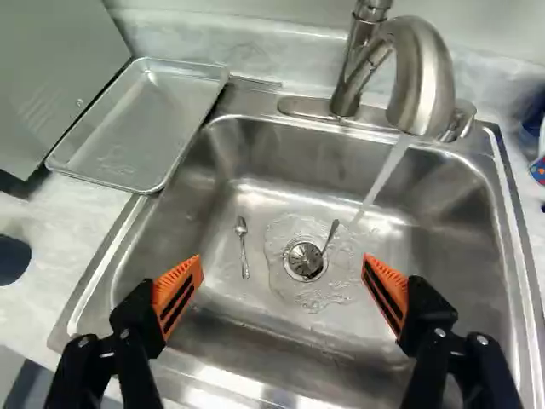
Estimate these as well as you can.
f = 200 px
Input: Camera-wise, the surface at 102,89 or the surface at 77,315, which is closer? Reply in plain English.
Output: The surface at 77,315, I think.
Input: Camera-wise, the surface at 49,319 or the surface at 118,93, which is closer? Reply in plain English.
Output: The surface at 49,319, I think.
Input: Camera-wise, the surface at 145,229 or the surface at 308,179, which is closer? Reply in plain English.
Output: The surface at 145,229, I think.
Input: Camera distance of the surface at 187,100? Reply in plain English.
Output: I'd say 42.8 cm.
Input: distance from the surface at 308,179 to the surface at 77,315? Reply in plain English.
Output: 47.9 cm or so.
